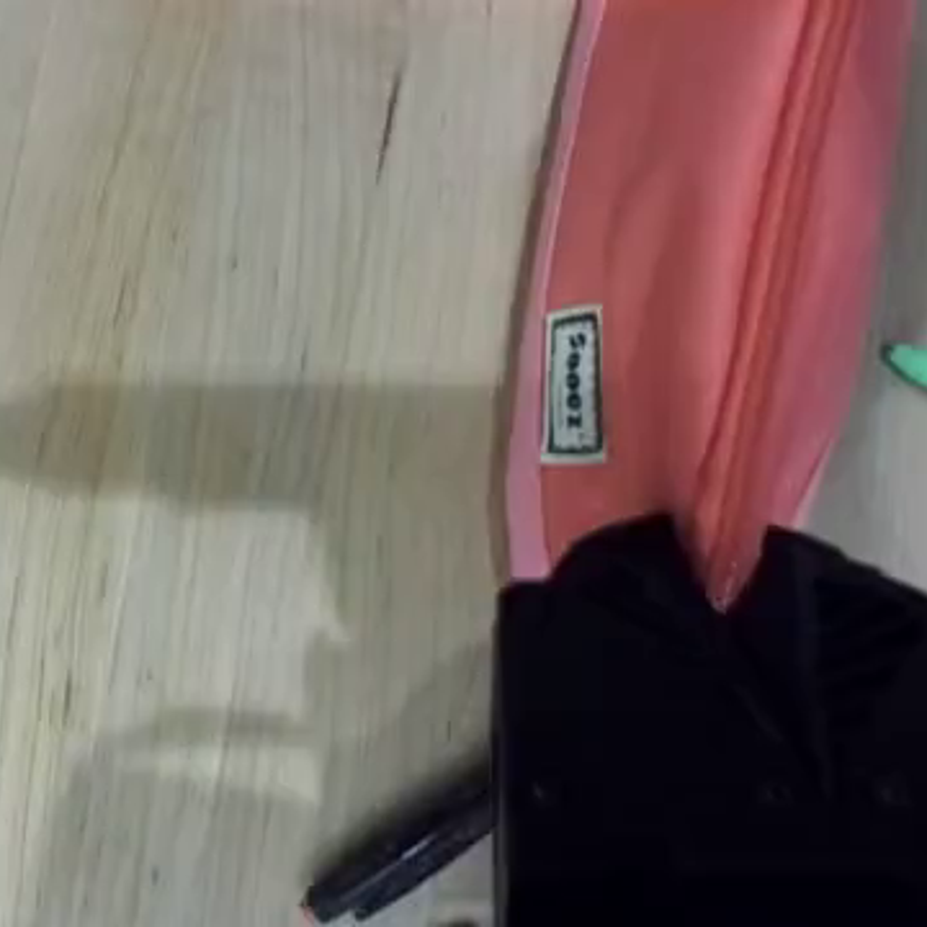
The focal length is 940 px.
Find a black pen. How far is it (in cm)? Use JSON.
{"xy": [402, 863], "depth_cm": 24.0}
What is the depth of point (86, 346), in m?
0.244
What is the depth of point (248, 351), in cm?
25.0
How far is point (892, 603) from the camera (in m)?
0.132
